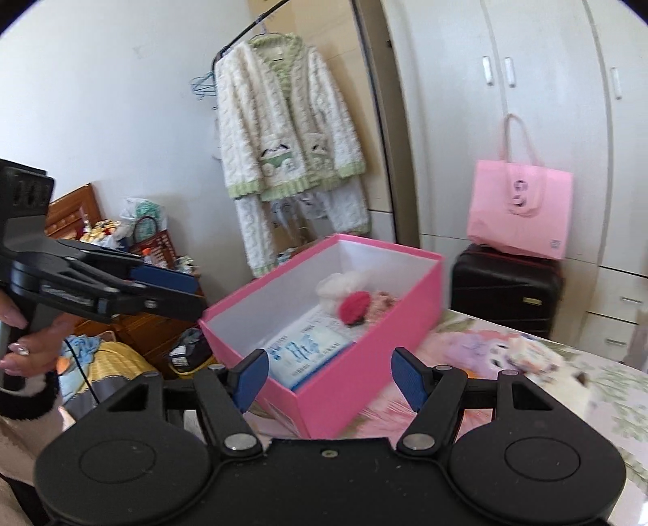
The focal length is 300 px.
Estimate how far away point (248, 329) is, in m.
0.431
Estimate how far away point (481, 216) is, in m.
0.805
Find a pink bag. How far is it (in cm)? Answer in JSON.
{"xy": [521, 207], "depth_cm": 71.7}
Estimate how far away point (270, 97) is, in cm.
89.6
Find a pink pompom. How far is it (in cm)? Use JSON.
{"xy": [354, 307], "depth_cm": 45.6}
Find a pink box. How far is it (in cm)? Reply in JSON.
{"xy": [266, 306], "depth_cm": 44.7}
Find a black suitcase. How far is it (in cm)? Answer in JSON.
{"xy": [516, 293], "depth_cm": 74.0}
